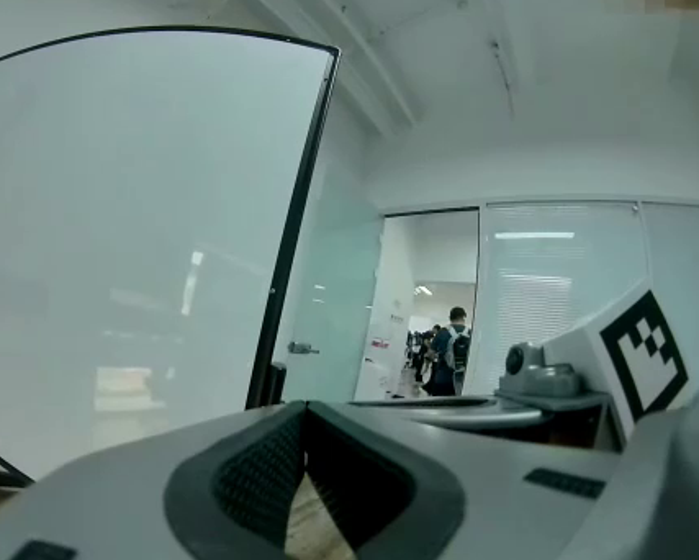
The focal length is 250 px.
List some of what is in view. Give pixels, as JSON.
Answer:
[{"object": "whiteboard", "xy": [102, 238]}]

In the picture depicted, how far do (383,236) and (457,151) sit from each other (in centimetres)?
97.9

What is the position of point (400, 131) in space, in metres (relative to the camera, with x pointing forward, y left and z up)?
(2.249, -0.540, 1.445)

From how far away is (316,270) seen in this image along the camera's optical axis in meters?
1.557

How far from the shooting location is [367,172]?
2.316 m

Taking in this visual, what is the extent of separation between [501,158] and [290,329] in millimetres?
2063

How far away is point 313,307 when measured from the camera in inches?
60.94

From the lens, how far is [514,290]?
1.597 m

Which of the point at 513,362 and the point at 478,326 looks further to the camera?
the point at 478,326

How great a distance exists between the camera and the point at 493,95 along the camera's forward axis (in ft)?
6.126

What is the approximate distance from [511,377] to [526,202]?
1.982m

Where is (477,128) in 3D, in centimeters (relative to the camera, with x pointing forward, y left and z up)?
(190.7, -115.3, 129.2)

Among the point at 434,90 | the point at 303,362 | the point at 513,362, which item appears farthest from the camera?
the point at 434,90

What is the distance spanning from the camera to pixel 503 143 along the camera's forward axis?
178.9cm

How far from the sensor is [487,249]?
5.659ft

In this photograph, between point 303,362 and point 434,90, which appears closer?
point 303,362

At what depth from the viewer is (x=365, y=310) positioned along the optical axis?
1.998 meters

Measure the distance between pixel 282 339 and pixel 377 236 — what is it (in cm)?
119.0
